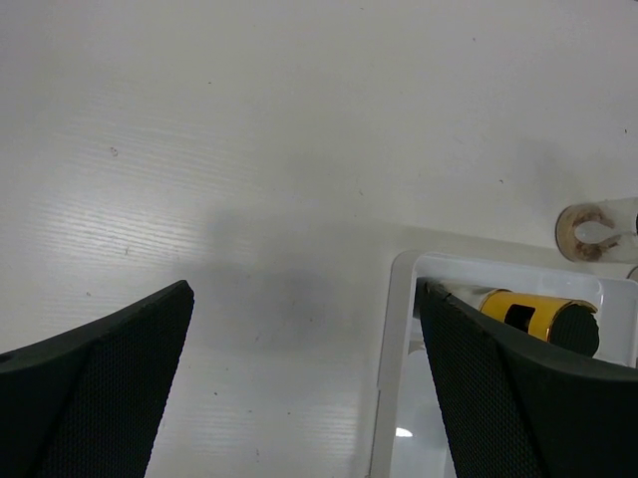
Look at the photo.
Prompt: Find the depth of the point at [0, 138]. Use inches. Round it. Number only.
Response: 12

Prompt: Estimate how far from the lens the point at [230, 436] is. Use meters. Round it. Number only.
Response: 0.34

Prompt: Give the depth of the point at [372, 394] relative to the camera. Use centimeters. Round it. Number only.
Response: 37

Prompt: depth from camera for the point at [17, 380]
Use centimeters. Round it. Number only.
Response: 6

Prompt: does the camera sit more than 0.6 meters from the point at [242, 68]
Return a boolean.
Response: False

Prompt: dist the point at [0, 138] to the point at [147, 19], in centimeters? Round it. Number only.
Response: 15

